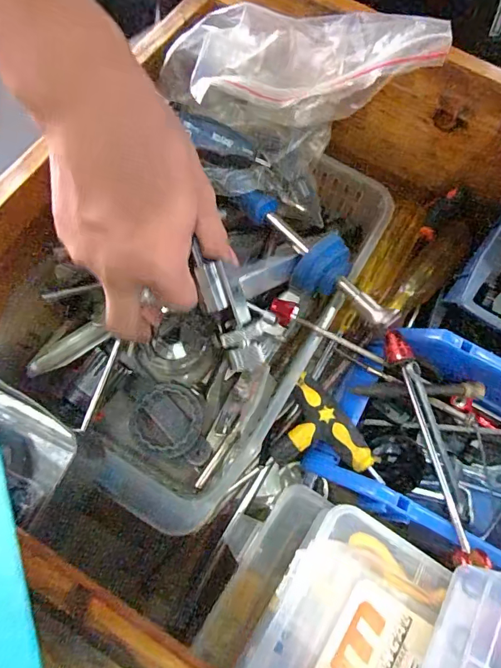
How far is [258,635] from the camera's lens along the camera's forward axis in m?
0.244

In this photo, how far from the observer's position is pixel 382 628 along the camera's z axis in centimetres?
21.3

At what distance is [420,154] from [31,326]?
1.056 ft

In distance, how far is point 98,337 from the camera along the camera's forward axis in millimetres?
335

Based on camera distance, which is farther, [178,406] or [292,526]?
[178,406]

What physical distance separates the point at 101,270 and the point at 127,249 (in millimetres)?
21

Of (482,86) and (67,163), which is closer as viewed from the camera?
(67,163)

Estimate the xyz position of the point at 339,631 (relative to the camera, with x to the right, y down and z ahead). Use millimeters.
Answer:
(43, 144, 211)

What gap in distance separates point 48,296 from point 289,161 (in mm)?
199

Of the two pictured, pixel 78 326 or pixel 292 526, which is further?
pixel 78 326

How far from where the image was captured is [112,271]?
222 mm

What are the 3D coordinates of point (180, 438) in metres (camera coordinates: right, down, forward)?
(-0.052, 0.077, 0.319)

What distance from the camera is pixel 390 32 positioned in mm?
274

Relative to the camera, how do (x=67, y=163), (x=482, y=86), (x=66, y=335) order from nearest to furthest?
(x=67, y=163)
(x=482, y=86)
(x=66, y=335)

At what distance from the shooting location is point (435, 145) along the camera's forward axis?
12.58 inches

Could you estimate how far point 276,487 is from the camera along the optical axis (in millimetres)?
319

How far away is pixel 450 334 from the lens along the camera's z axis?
0.284 metres

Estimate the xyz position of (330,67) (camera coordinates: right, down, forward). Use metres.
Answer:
(0.052, -0.174, 0.283)

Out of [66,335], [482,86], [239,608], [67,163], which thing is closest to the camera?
[67,163]

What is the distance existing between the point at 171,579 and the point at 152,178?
0.257 m

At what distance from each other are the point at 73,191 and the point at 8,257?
9.7 centimetres

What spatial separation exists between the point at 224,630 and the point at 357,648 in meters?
0.077

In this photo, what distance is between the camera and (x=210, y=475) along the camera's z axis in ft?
1.013
